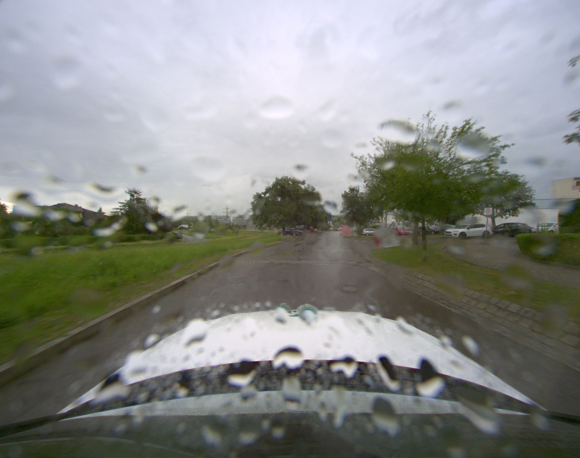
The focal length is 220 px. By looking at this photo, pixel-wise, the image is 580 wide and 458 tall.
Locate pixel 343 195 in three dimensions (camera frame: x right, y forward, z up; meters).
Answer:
(7.41, 32.41, 4.81)

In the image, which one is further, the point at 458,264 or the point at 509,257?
the point at 509,257

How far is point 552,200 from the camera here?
38.8m

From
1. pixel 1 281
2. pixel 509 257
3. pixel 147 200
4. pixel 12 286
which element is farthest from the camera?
pixel 147 200

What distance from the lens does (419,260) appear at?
28.2 ft

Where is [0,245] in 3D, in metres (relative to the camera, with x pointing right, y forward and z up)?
(-52.87, 39.13, -3.12)

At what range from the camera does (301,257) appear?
37.7 feet

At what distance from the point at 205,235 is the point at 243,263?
70345 mm

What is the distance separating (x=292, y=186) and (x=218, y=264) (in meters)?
24.4

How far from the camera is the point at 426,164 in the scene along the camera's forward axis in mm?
6563

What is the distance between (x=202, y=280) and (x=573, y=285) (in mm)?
9583

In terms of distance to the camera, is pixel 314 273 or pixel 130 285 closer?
pixel 130 285

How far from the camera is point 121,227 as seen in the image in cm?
5200

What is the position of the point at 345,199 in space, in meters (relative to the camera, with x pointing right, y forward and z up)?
(7.31, 30.78, 3.91)

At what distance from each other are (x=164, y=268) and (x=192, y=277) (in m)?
1.46

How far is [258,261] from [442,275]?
266 inches

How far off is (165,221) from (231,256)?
190 ft

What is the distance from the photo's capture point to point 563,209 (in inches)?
560

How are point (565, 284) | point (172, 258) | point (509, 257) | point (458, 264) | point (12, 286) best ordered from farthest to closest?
point (509, 257)
point (172, 258)
point (458, 264)
point (565, 284)
point (12, 286)

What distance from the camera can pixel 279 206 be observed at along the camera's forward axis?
3032cm

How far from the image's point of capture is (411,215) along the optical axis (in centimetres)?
841

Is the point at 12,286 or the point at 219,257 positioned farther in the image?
the point at 219,257

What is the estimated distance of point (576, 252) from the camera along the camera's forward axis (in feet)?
24.4
